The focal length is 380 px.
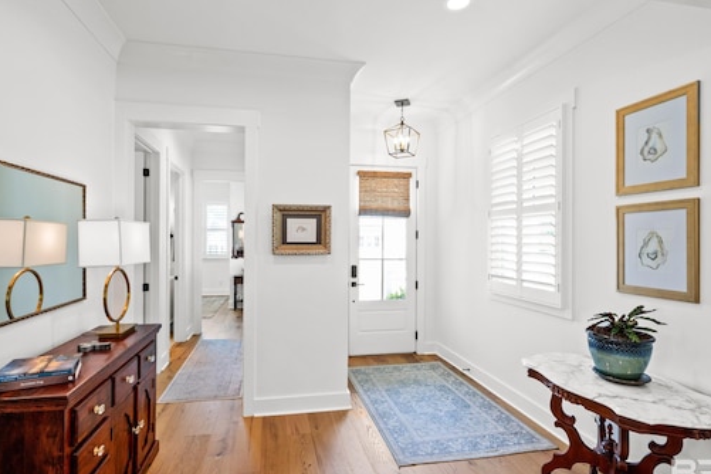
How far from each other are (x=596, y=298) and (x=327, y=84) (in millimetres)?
2438

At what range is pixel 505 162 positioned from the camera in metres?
3.37

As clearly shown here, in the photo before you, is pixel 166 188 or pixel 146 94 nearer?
pixel 146 94

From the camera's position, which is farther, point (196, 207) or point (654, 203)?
point (196, 207)

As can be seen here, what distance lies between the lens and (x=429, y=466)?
2.39 metres

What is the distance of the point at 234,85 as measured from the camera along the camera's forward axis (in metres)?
2.91

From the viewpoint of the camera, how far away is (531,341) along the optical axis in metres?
3.05

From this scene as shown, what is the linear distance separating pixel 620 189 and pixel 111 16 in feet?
10.8

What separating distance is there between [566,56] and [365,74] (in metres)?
1.49

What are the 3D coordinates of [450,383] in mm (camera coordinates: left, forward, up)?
(-874, 3672, -1368)

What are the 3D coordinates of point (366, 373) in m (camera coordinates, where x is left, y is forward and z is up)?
(-0.10, 3.90, -1.38)

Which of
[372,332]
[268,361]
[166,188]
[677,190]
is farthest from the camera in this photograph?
[372,332]

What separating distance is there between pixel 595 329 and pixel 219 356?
3716 millimetres

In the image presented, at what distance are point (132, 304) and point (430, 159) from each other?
3448mm

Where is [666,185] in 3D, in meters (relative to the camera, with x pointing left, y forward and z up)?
(-1.60, 2.09, 0.27)

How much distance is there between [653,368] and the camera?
221 cm

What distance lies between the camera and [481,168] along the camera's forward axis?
3.72 meters

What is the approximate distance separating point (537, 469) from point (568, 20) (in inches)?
110

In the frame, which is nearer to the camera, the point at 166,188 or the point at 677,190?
the point at 677,190

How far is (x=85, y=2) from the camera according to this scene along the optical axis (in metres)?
2.10

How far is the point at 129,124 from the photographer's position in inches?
108

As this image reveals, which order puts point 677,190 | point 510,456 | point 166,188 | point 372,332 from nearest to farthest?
point 677,190
point 510,456
point 166,188
point 372,332

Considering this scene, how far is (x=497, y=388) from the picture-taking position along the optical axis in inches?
136
